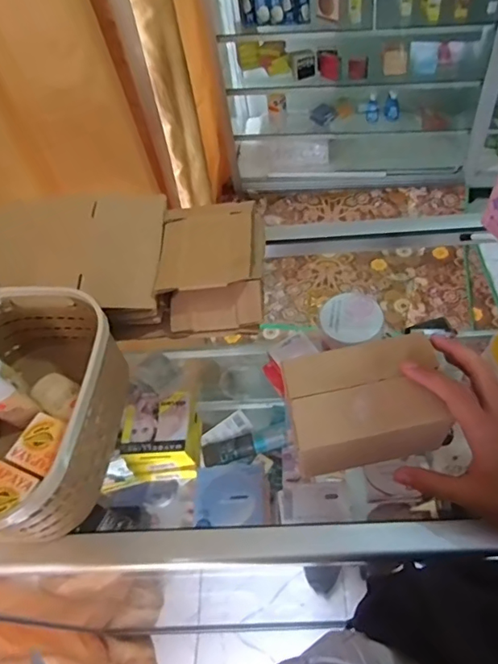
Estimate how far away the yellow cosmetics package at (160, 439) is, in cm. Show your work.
Edge pixels: (149, 393), (149, 475)
Physical size ~ 11.1 cm
Apparent size = 475 - 393 = 82 px
Focal length ~ 500 px
Distance from the camera = focal length * physical size / apparent size = 500 * 11.1 / 82 = 67.7 cm
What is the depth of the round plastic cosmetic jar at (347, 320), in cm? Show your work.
Edge pixels: (318, 320), (384, 320)
Physical size ~ 9.0 cm
Apparent size = 384 - 318 = 66 px
Distance from the camera = focal length * physical size / apparent size = 500 * 9.0 / 66 = 68.2 cm
